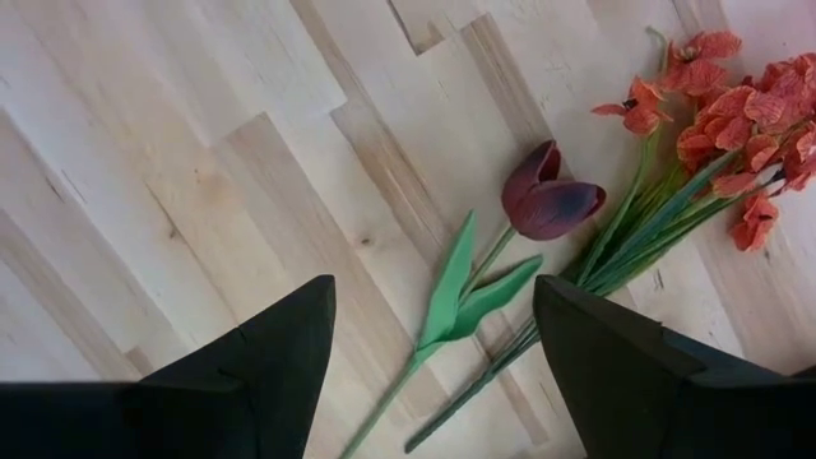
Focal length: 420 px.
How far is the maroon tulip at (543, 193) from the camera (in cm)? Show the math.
Physical size ≈ 4.2 cm
Opposite edges: (518, 168), (575, 225)
Size in the image = √((575 − 518)² + (225 − 168)²) = 81 px
Depth = focal length × physical size / size in the image = 420 × 4.2 / 81 = 21.8 cm
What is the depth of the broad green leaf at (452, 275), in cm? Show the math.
Physical size ≈ 8.3 cm
Opposite edges: (433, 342), (472, 210)
Size in the image = √((472 − 433)² + (342 − 210)²) = 138 px
Depth = focal length × physical size / size in the image = 420 × 8.3 / 138 = 25.3 cm
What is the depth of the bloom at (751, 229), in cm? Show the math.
Physical size ≈ 3.1 cm
Opposite edges: (741, 249), (768, 197)
Size in the image = √((768 − 741)² + (249 − 197)²) = 59 px
Depth = focal length × physical size / size in the image = 420 × 3.1 / 59 = 22.1 cm
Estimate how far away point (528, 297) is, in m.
0.252
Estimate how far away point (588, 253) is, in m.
0.228
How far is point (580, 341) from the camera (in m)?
0.085
